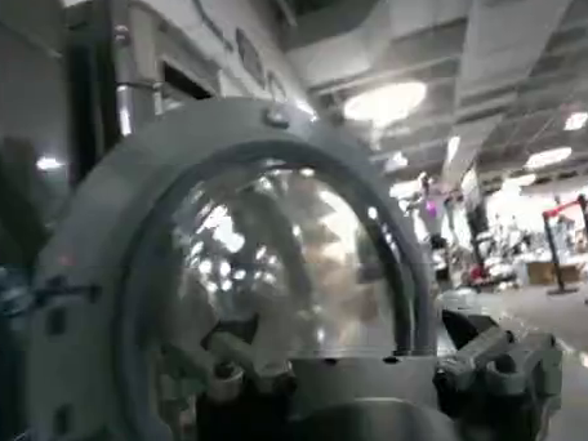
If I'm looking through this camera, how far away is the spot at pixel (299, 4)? Depth: 5079 mm.
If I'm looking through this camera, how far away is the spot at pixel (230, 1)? Depth: 3669 mm.
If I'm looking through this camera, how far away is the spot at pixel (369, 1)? Depth: 4750 mm.
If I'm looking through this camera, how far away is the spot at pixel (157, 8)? Depth: 2459 mm.
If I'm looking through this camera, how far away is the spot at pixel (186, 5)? Depth: 2833 mm.
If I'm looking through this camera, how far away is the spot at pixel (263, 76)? Depth: 4179 mm.
